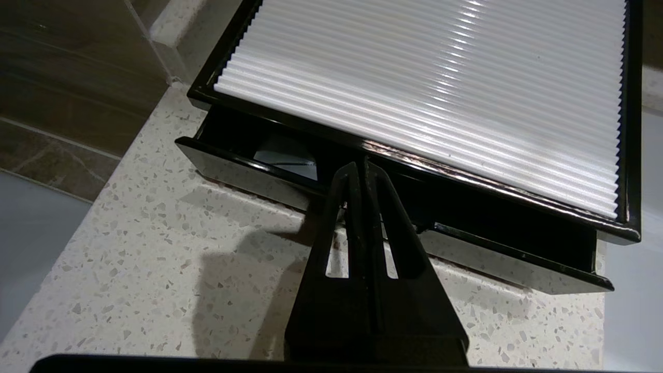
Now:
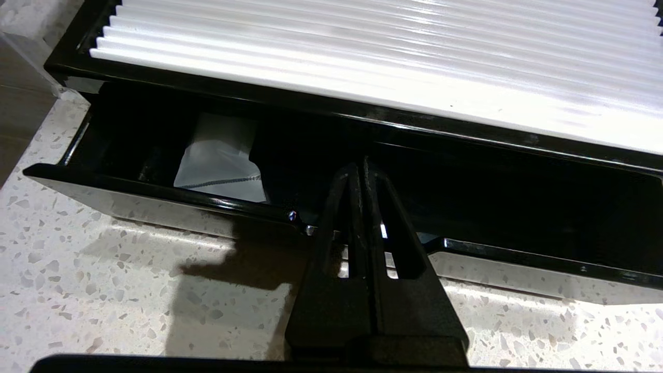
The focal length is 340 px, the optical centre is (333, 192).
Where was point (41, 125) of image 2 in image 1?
[157, 105]
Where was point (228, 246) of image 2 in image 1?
[282, 211]
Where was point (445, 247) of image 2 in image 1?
[436, 228]
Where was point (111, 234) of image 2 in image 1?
[201, 191]
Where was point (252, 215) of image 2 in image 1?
[311, 190]
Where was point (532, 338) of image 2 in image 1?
[495, 312]
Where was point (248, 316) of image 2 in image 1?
[291, 262]
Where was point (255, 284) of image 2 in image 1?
[298, 240]
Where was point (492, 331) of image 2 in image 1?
[465, 302]
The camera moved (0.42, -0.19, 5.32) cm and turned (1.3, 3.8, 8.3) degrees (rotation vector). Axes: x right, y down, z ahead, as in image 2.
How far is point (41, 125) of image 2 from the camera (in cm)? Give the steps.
Same point in image 1: (157, 105)
Lens distortion: small
With the camera's turn undone = (157, 105) rotated by (-1.3, -3.8, -8.3) degrees = (118, 139)
Shift in x = 118 - 41 = 77 px
Pixels from centre = 118 - 333 = -215 px
Depth = (focal length * move right - pixels from centre * move ahead) / shift = (340 * 0.42 - (-215) * 5.32) / 77 = (142.8 - (-1143.8)) / 77 = 1286.6 / 77 = 16.7 cm
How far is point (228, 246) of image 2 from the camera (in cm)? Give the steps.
Same point in image 1: (282, 211)
Lens distortion: small
With the camera's turn undone = (282, 211) rotated by (-1.3, -3.8, -8.3) degrees = (263, 228)
Shift in x = 263 - 228 = 35 px
Pixels from centre = 263 - 333 = -70 px
Depth = (focal length * move right - pixels from centre * move ahead) / shift = (340 * 0.42 - (-70) * 5.32) / 35 = (142.8 - (-372.4)) / 35 = 515.2 / 35 = 14.7 cm
